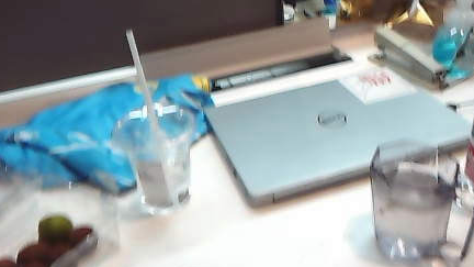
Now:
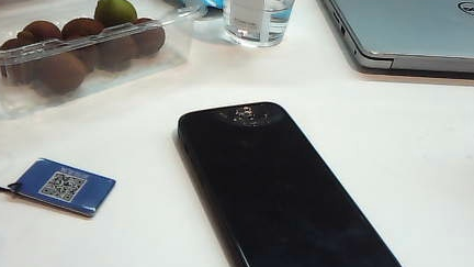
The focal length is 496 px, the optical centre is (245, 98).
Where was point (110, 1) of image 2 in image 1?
[48, 222]
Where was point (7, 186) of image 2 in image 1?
out of view
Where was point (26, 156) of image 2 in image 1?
out of view
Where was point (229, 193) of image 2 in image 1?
out of view
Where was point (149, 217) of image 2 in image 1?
out of view
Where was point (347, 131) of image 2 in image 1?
out of view
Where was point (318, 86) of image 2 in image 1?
[223, 235]
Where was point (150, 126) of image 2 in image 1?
out of view
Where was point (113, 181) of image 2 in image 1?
out of view
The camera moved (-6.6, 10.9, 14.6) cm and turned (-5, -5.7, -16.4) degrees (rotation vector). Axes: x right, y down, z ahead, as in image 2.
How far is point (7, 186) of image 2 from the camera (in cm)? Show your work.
In image 1: out of view, so can't triangulate
Estimated depth ≈ 28.1 cm
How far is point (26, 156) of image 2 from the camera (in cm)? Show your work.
In image 1: out of view, so can't triangulate
Estimated depth ≈ 30.8 cm
